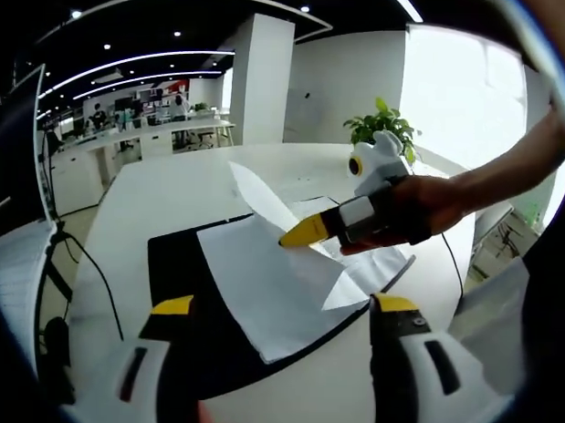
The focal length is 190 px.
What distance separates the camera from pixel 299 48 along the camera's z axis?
2834 millimetres

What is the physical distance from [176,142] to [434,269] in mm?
4728

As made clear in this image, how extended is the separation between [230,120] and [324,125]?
1.59 m

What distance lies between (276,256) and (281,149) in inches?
33.21

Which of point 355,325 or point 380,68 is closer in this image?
point 355,325

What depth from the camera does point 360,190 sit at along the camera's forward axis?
0.23 metres

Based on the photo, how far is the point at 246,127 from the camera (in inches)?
104.86

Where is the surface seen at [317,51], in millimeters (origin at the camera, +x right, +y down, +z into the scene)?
(629, -2931, 2574)

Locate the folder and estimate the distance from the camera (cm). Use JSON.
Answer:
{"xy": [172, 266], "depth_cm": 28.6}

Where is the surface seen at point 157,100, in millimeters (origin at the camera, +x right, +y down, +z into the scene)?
(-3110, -2742, 3432)

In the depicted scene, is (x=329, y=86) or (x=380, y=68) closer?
(x=380, y=68)

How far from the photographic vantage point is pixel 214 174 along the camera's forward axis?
657 millimetres

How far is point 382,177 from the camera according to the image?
0.656ft

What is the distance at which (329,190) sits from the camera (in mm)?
610

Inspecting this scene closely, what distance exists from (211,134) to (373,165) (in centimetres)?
420.8

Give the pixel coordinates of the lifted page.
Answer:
[264, 206]

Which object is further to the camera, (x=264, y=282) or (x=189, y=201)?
(x=189, y=201)

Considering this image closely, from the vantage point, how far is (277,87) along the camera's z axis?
253.4 centimetres

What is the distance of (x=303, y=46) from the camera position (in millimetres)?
2749
